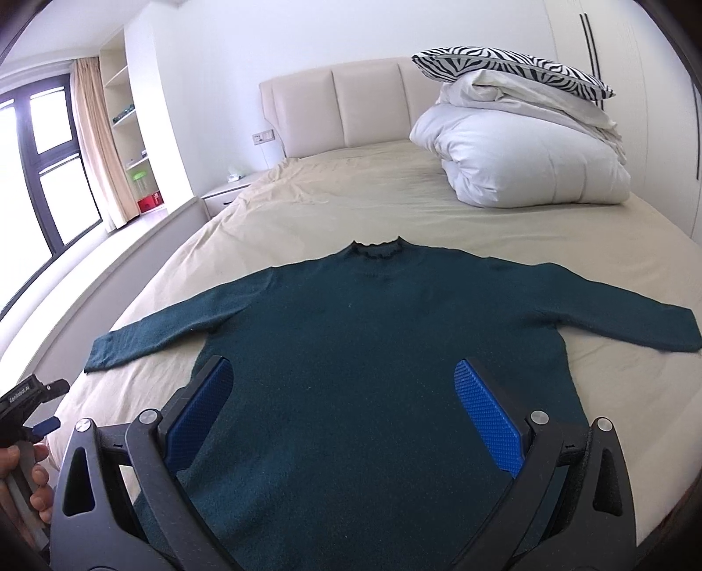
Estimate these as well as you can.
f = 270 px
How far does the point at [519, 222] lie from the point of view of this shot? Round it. The depth is 23 inches.
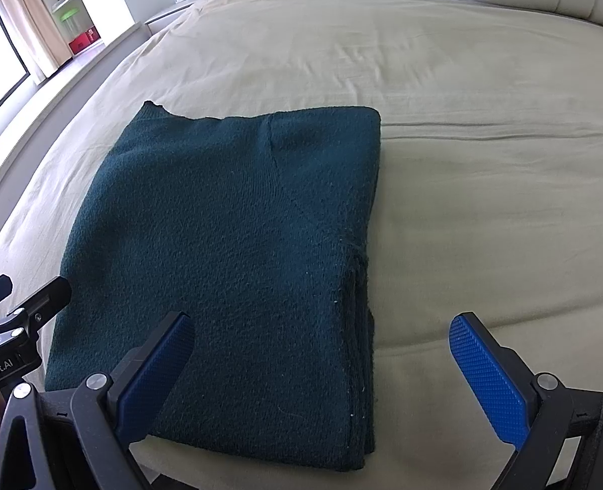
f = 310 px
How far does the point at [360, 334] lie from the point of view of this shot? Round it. The depth is 5 inches.
